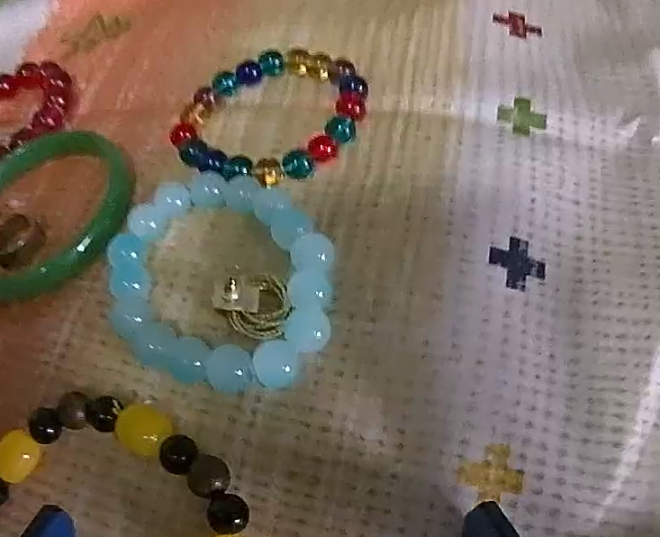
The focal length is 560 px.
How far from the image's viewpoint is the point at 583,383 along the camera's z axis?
12.4 cm

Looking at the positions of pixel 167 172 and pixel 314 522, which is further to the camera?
pixel 167 172

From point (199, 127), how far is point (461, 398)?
0.12m

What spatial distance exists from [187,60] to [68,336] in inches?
4.84

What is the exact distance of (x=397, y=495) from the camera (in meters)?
0.12

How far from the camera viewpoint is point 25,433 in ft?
0.41

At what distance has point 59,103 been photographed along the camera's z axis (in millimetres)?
204

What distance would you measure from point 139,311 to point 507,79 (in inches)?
5.65

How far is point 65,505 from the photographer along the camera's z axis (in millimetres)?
118

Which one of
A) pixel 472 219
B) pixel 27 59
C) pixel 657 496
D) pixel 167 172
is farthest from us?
pixel 27 59

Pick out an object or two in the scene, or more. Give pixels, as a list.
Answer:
- light-blue bracelet (222, 283)

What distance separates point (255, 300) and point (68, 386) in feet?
0.19

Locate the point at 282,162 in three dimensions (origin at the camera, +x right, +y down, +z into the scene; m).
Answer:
(-0.014, -0.033, 0.168)

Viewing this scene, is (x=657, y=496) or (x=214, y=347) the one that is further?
(x=214, y=347)

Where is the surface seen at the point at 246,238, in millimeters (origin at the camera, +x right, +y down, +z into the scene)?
(-24, -9, 158)

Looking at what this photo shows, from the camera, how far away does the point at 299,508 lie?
116 mm

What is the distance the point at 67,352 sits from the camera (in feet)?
0.47

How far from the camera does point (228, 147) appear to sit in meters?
0.18
